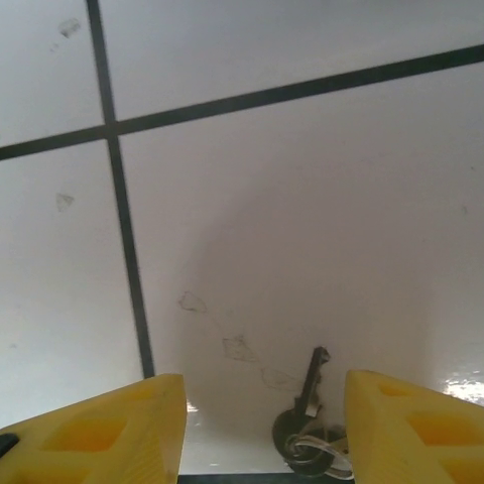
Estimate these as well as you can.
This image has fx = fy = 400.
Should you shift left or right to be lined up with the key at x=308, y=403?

right

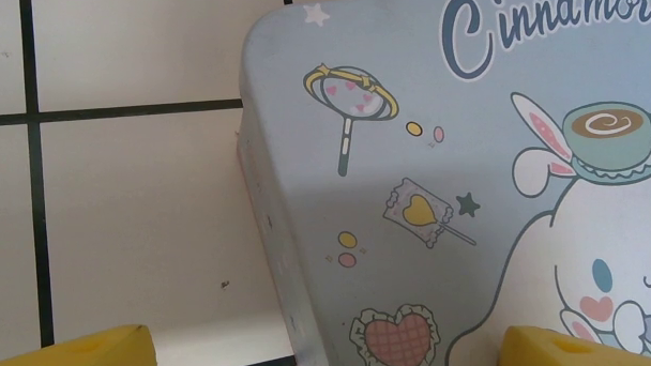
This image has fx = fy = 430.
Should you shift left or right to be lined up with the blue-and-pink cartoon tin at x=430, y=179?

right

